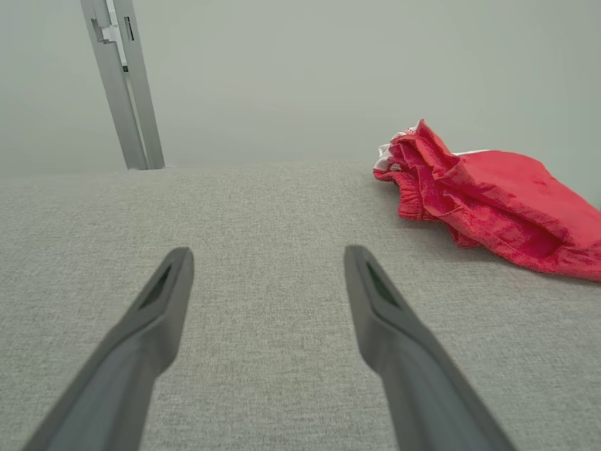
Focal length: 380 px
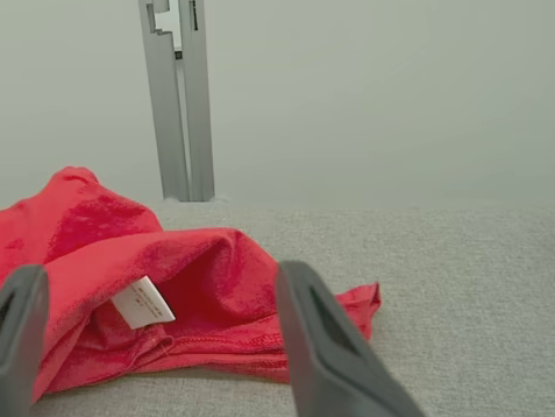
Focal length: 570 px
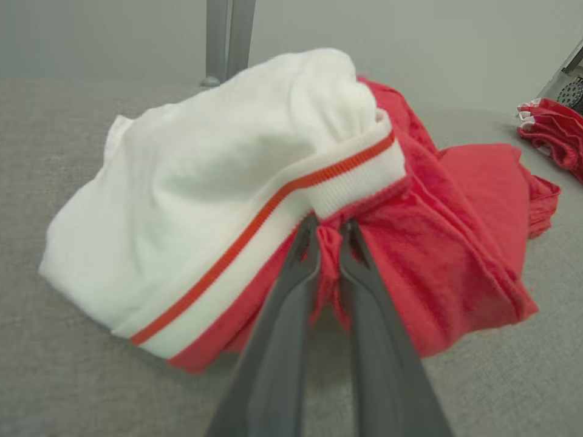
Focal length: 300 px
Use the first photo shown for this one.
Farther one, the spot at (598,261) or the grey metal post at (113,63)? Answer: grey metal post at (113,63)
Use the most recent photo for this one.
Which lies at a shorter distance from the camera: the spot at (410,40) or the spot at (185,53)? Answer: spot at (185,53)
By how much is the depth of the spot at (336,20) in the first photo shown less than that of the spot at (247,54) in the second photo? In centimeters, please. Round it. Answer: 11
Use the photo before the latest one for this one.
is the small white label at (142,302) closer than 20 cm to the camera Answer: Nope.
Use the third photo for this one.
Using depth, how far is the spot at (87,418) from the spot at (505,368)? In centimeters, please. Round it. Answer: 20
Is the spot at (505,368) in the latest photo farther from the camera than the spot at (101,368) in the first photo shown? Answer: Yep.
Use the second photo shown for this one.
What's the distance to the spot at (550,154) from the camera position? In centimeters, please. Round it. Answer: 78
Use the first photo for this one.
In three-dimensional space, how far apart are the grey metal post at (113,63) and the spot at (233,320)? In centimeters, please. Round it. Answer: 58
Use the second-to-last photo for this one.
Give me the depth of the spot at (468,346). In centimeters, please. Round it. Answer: 32
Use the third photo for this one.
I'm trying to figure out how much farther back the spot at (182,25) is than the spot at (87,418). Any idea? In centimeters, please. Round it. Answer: 38
